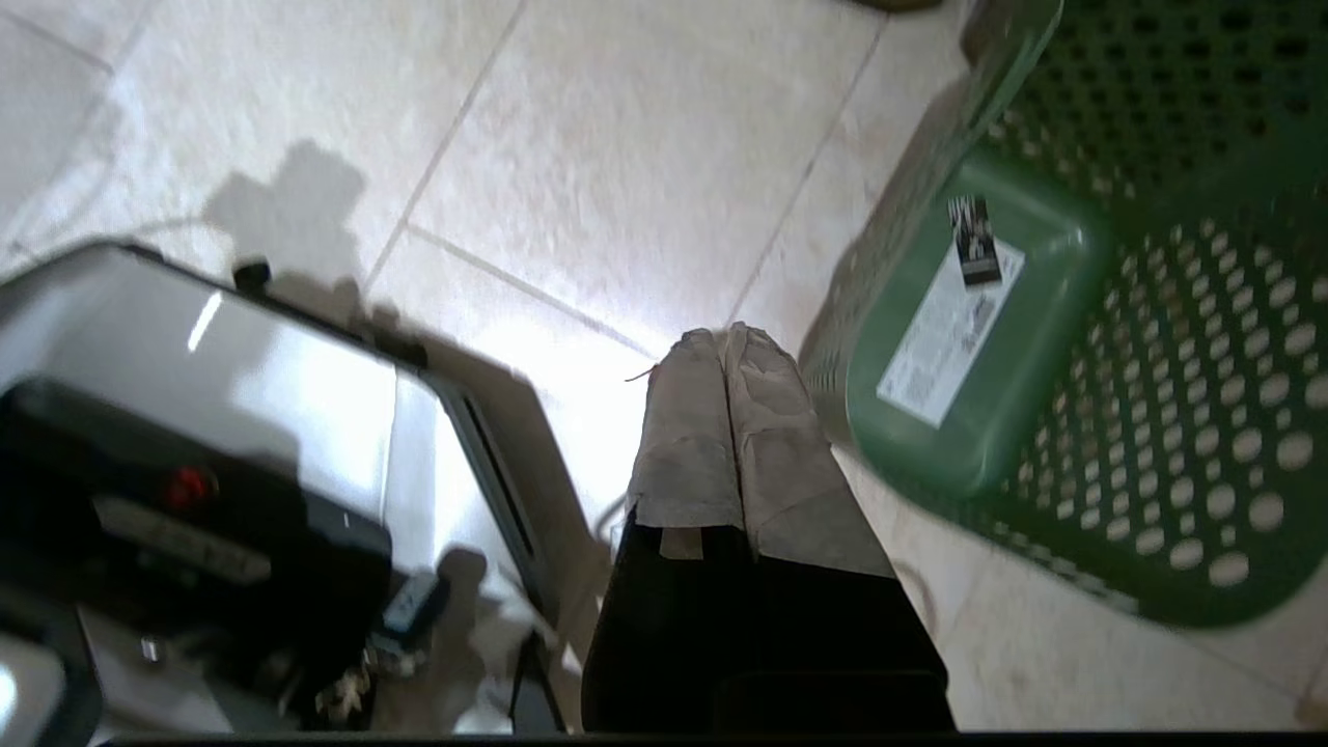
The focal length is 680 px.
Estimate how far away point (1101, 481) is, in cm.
53.2
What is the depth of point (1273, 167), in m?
0.491
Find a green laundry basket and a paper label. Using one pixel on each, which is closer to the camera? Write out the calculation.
Green laundry basket: at (1123, 444), depth ≈ 53.4 cm
Paper label: at (957, 314), depth ≈ 68.9 cm
Compare the depths: 53.4 < 68.9
Answer: green laundry basket
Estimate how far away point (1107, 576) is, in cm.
42.9
